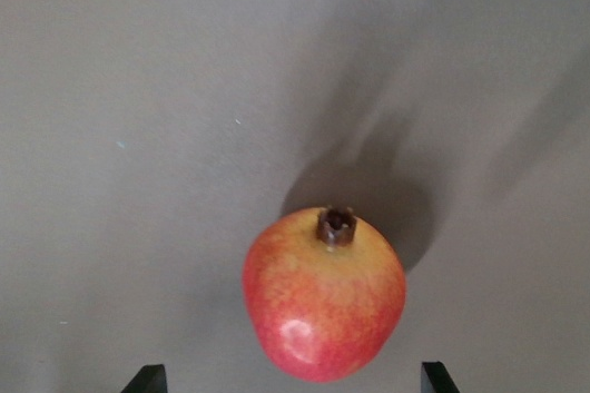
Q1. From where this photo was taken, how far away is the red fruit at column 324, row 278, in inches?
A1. 7 in

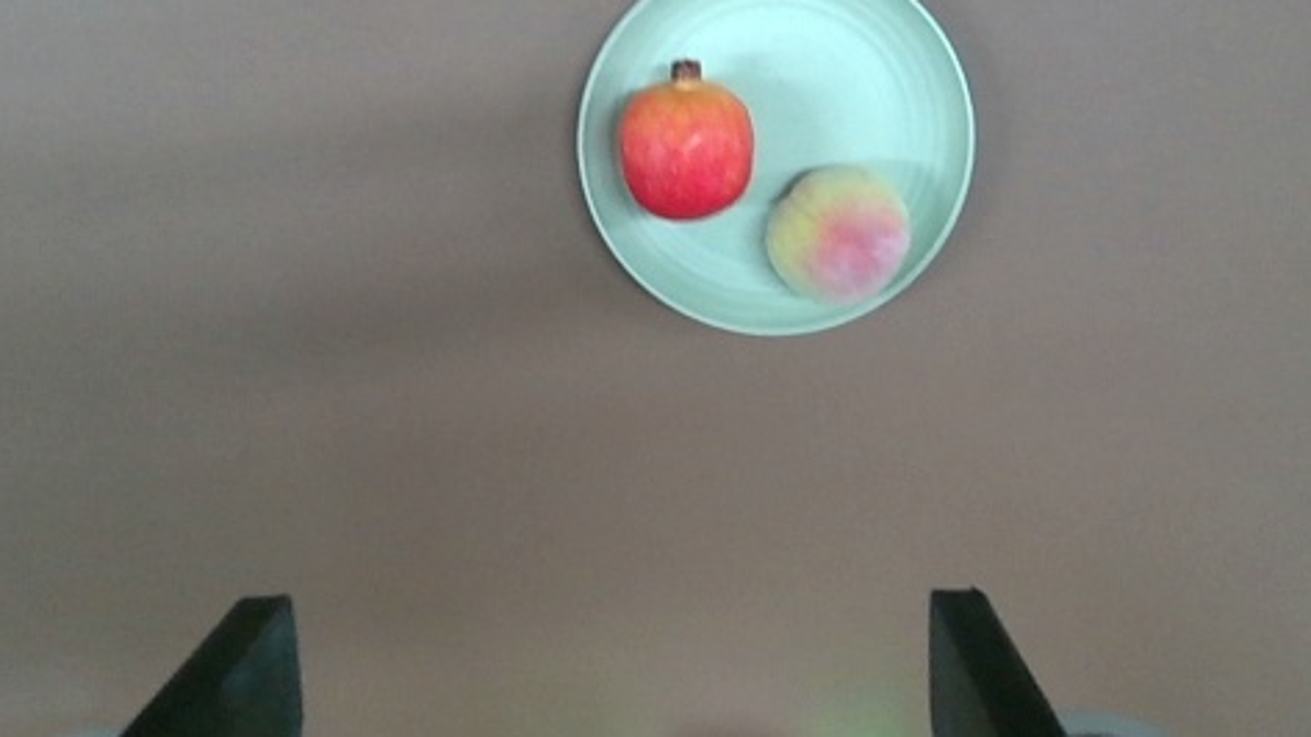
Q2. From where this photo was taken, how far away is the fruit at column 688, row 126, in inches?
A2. 22 in

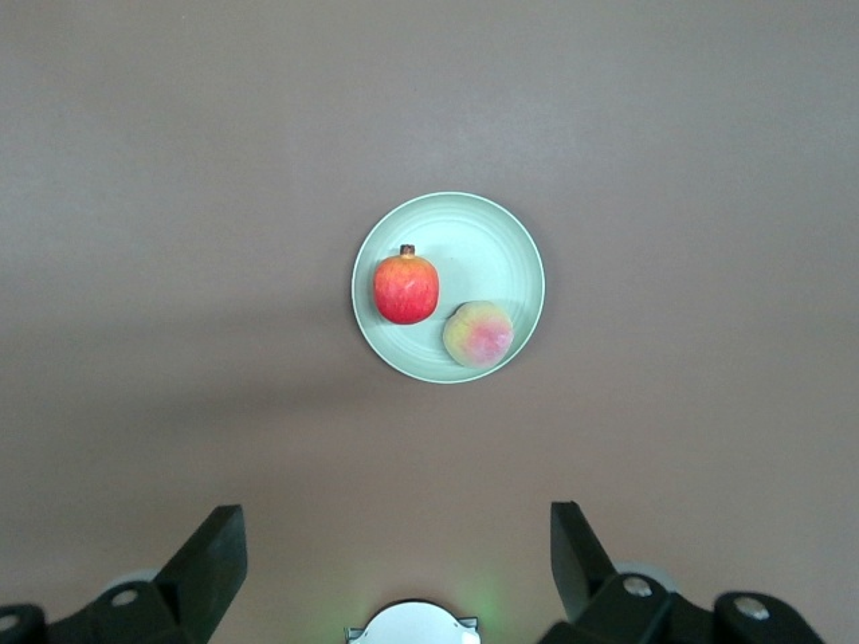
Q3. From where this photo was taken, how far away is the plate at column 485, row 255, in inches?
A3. 24 in

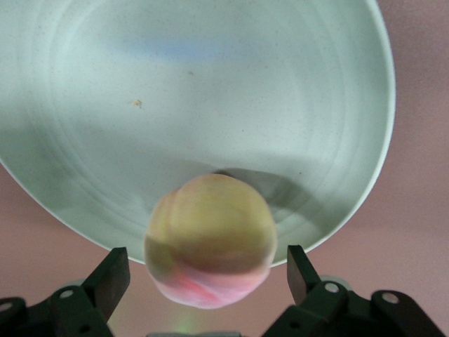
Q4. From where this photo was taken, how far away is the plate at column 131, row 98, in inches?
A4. 6 in

